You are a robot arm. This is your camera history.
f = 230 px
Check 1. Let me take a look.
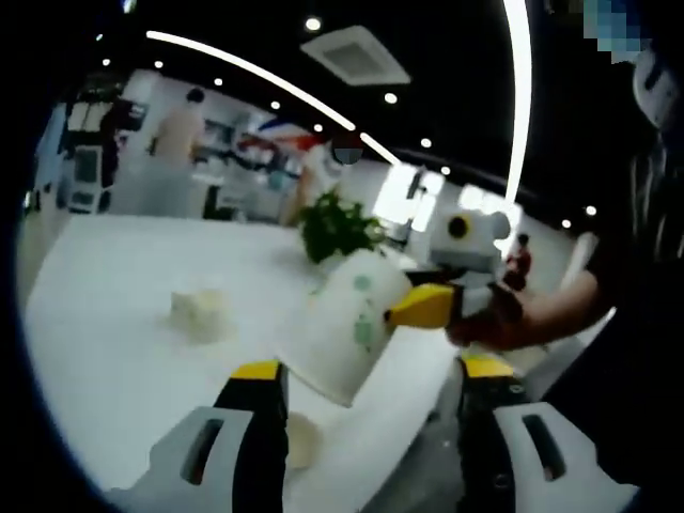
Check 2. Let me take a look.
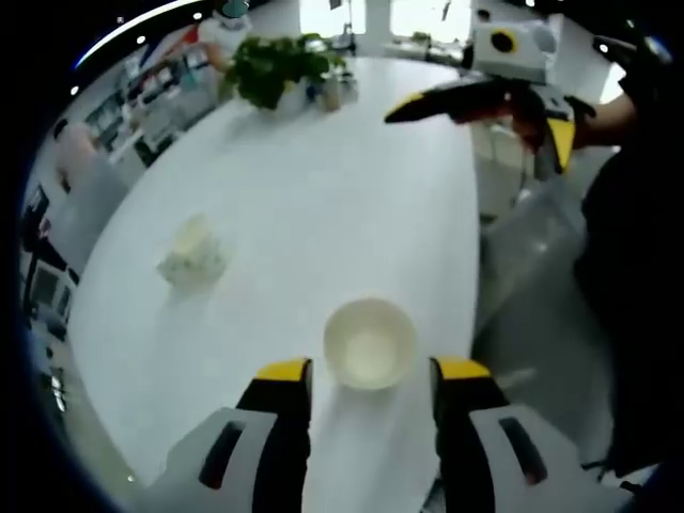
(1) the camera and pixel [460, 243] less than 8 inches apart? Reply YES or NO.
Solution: NO
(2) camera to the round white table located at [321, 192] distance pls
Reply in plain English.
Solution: Roughly 15.3 inches.
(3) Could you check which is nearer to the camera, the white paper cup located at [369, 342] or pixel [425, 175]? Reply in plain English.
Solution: Looks like the white paper cup located at [369, 342].
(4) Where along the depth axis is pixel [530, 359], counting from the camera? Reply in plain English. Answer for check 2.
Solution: 7.8 inches or so.
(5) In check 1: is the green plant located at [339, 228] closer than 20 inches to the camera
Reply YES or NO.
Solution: NO
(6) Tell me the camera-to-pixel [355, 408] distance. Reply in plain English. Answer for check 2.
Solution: That's 8.7 inches.
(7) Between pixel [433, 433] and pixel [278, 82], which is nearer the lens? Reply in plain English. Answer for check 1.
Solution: Pretty sure it's pixel [433, 433].
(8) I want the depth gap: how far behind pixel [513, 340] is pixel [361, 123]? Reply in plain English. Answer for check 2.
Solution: Approximately 11.9 inches.
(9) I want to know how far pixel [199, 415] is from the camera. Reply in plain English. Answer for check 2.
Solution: Its depth is about 7.8 inches.
